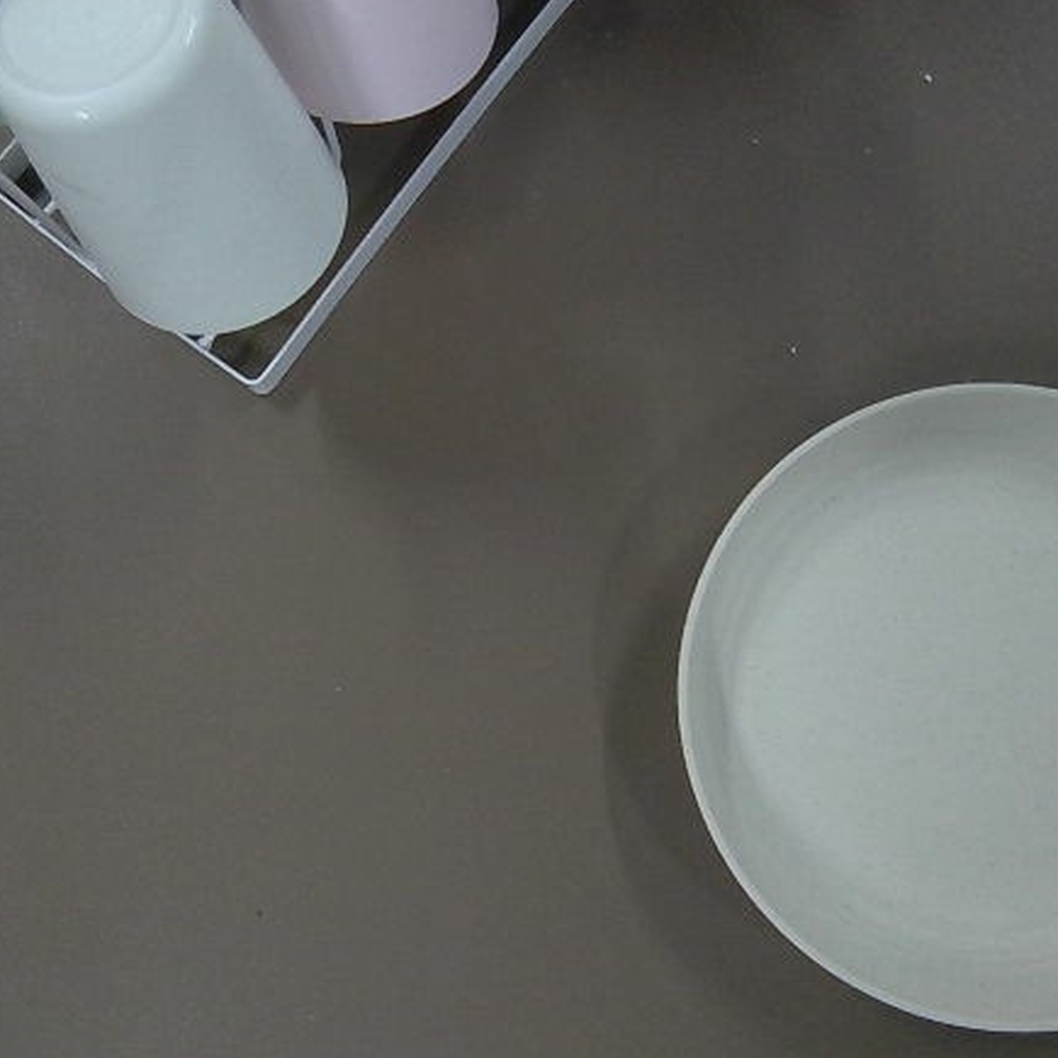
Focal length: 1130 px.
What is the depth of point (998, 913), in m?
0.364
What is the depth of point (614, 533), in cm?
39.5
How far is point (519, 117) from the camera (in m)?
0.415
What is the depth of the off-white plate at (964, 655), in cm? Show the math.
Real size ≈ 19.9 cm
Edge pixels: (963, 387), (963, 1025)
Apparent size = 1025 - 387 = 638 px
Distance = focal length × real size / apparent size = 1130 × 19.9 / 638 = 35.2 cm
